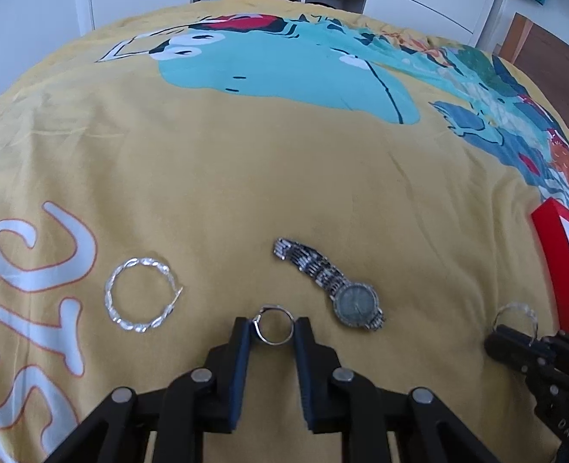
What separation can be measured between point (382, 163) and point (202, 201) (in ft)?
0.428

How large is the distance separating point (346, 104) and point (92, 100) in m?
0.257

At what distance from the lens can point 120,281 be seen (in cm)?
11.2

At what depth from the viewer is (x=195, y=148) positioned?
6.59 inches

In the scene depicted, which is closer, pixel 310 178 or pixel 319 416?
pixel 319 416

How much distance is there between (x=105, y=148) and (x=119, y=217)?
7.2 centimetres

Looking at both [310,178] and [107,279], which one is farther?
[310,178]

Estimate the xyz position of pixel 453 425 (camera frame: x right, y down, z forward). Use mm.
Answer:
(47, 51, 46)

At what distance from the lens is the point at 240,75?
24.0cm

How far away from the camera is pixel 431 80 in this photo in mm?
367

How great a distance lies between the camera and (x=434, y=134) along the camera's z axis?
0.777ft

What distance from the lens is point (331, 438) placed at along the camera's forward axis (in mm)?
88

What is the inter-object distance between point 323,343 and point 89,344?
0.113 meters

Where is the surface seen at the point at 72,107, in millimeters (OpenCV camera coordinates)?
(-216, -137, 186)

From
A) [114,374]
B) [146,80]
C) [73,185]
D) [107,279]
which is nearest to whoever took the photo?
[114,374]

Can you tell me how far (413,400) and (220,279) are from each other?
0.321 ft

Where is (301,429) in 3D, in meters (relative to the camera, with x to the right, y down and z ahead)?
(0.008, 0.084, 0.090)

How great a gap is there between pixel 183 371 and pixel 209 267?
52 mm

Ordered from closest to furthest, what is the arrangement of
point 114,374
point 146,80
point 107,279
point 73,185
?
point 114,374
point 107,279
point 73,185
point 146,80

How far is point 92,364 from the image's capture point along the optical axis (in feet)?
0.283

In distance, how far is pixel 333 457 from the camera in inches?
3.26

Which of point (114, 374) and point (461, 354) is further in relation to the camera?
point (461, 354)

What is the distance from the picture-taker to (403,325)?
12.4 centimetres
